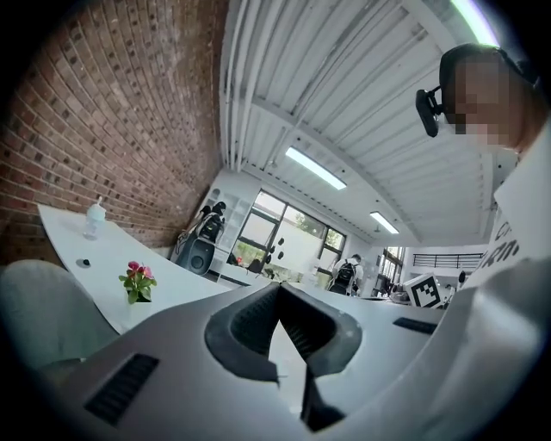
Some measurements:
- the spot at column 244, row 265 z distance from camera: 3.34 meters
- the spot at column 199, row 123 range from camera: 1.26 meters
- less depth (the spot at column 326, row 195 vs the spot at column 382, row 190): The spot at column 382, row 190
